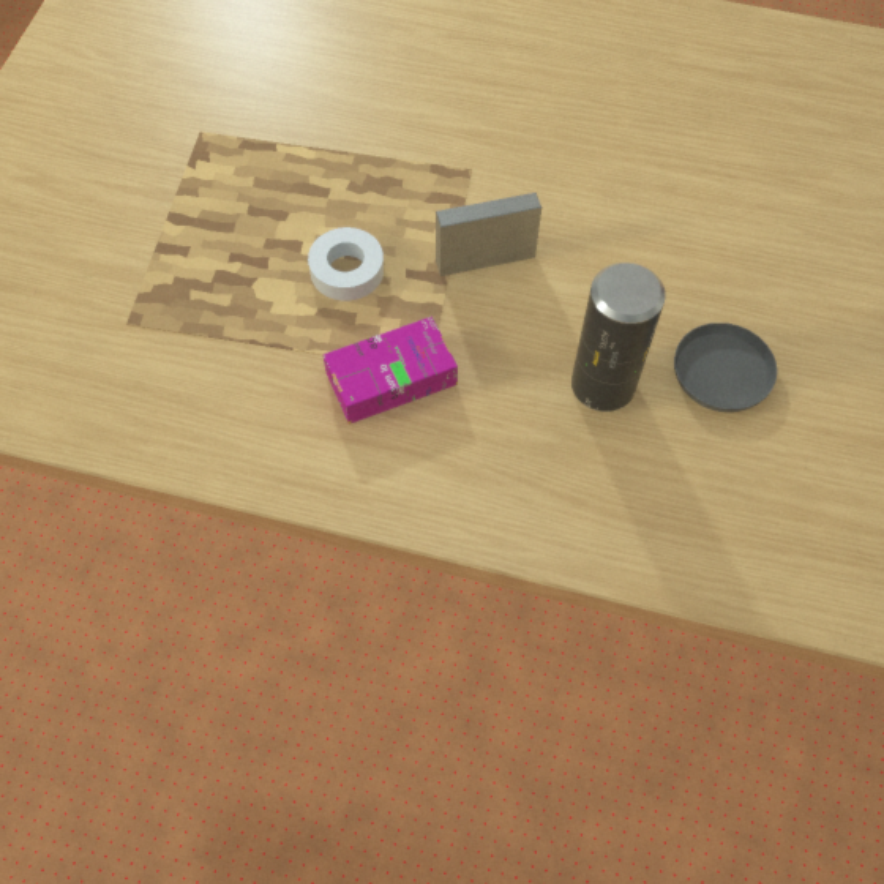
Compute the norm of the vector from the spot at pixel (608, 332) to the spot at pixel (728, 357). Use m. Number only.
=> 0.17
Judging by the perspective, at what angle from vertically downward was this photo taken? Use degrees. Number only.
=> 28
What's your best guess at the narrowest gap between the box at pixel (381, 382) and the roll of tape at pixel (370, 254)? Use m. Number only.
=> 0.06
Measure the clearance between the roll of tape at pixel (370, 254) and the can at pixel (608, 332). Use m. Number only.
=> 0.19
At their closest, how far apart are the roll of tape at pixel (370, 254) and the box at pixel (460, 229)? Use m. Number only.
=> 0.05
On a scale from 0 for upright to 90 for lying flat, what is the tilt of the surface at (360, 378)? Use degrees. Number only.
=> 90
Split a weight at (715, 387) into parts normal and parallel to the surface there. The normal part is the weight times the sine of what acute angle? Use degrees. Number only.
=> 90
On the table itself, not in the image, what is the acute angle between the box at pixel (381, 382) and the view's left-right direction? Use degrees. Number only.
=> 23
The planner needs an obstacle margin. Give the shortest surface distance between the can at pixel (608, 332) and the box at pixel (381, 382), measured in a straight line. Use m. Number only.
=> 0.09
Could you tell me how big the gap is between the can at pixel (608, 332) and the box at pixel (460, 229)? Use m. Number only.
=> 0.11
